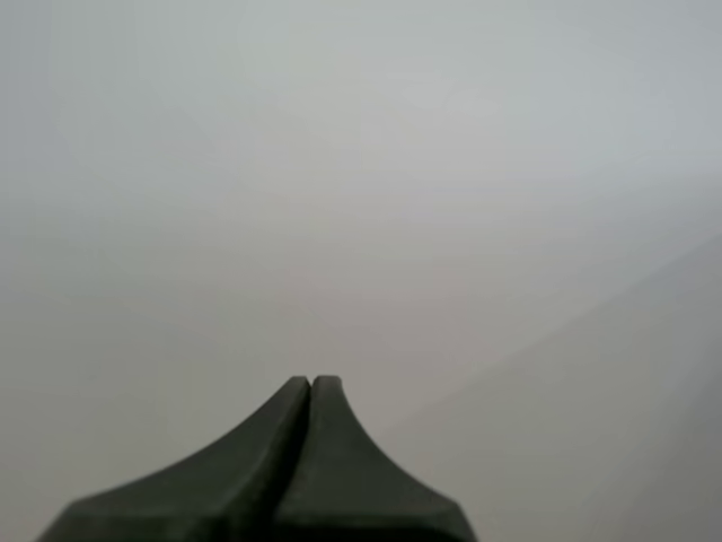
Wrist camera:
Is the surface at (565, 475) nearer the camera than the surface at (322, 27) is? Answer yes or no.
No
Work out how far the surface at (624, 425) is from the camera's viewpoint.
42.0 cm
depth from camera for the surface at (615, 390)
41.3 cm
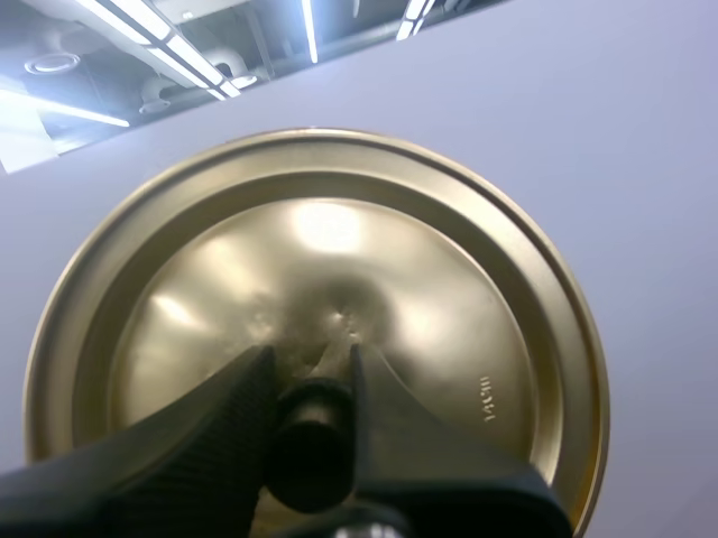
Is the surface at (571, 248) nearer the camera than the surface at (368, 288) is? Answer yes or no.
No
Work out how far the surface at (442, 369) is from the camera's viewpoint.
14.4 cm
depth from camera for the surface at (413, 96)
35.8 cm
